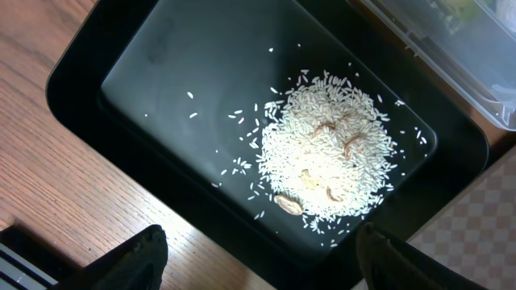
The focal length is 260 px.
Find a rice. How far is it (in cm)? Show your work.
Position in the image: (326, 143)
Edges: (265, 106), (384, 184)
Span in the image = √((384 − 265)² + (184 − 106)²) = 142 px
Real span ≈ 12.2 cm
Distance from the camera = focal length × real span / span in the image = 260 × 12.2 / 142 = 22.3 cm
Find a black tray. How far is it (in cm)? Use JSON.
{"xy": [197, 52], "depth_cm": 20.7}
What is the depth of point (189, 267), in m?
0.25
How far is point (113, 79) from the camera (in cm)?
21.4
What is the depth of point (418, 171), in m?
0.22
